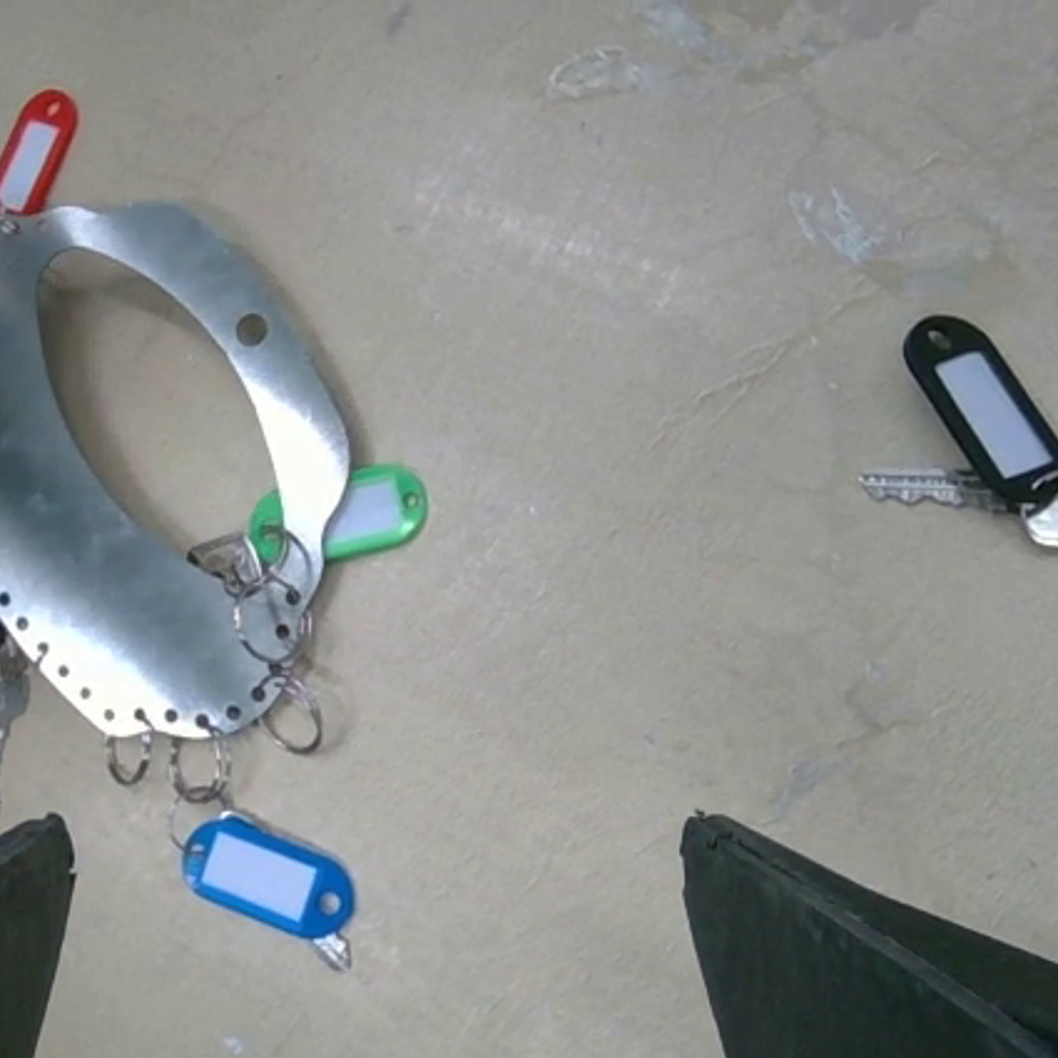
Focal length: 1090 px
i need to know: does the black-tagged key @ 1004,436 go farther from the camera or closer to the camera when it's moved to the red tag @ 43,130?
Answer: Farther.
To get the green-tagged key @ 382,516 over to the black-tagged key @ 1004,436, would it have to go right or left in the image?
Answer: Right.
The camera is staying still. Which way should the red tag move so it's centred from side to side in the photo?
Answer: Right.
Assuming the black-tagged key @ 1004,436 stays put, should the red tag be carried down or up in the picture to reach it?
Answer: Down.
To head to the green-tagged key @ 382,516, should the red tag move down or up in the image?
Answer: Down.
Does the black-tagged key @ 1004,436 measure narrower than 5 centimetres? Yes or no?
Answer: Yes.
